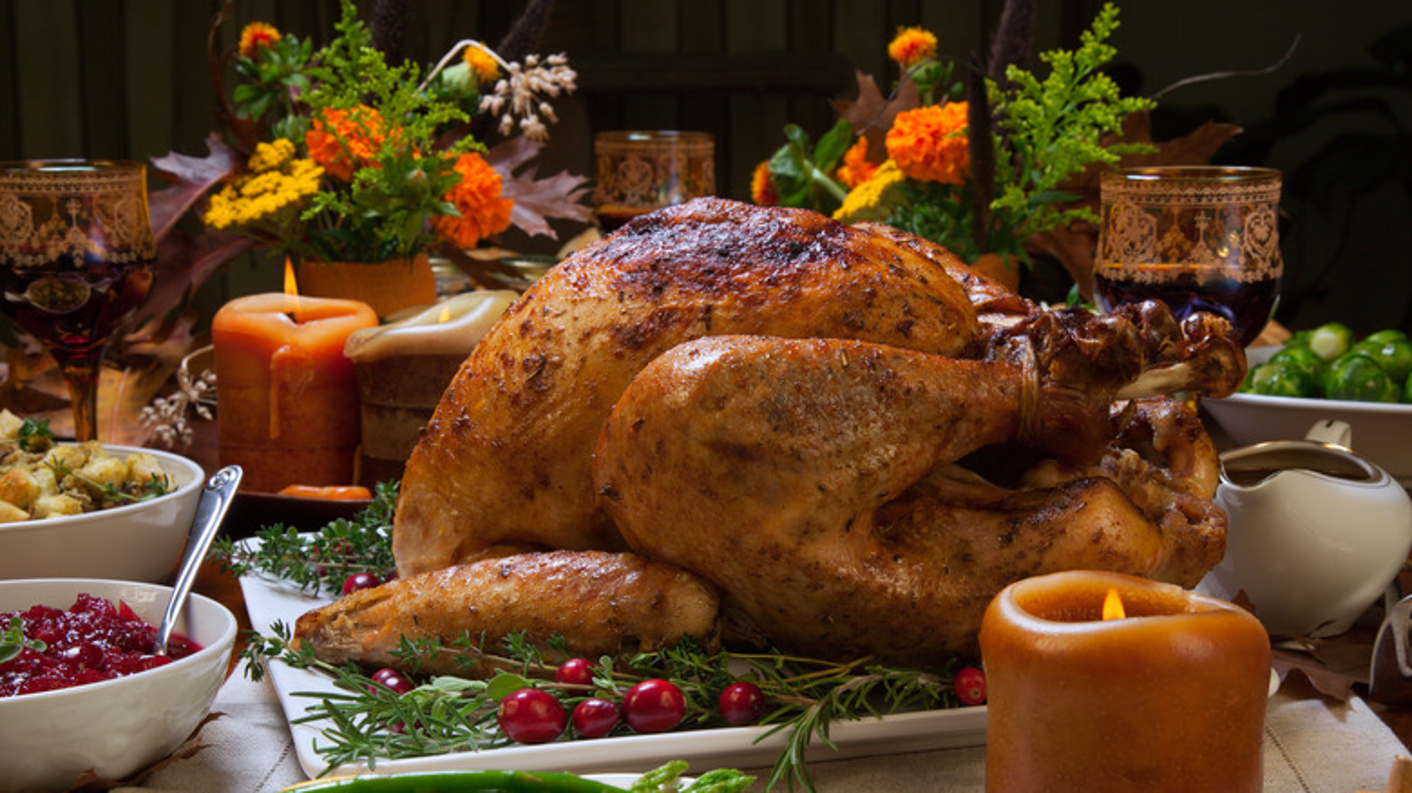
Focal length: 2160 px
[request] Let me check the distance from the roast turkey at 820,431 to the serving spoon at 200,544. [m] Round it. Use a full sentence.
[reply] The direct distance between the roast turkey at 820,431 and the serving spoon at 200,544 works out to 0.29 m.
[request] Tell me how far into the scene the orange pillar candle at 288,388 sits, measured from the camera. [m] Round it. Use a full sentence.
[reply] The estimated depth of the orange pillar candle at 288,388 from the camera is 1.08 m.
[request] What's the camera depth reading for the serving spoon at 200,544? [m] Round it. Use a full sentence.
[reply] The distance between the lens and the serving spoon at 200,544 is 0.94 m.
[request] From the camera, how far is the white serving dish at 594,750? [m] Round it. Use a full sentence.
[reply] Looking through the camera, the white serving dish at 594,750 is about 0.80 m away.
